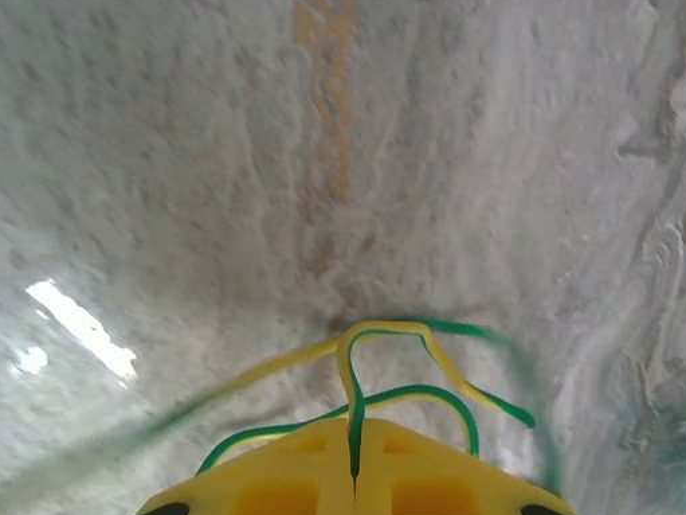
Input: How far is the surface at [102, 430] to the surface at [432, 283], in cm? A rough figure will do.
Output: 7 cm
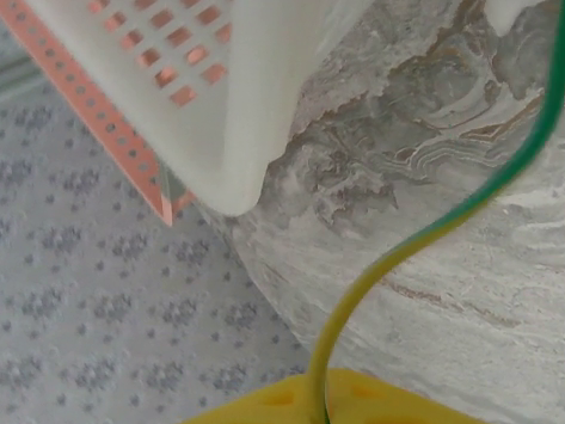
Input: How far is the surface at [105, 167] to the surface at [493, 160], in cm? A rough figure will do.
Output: 61 cm
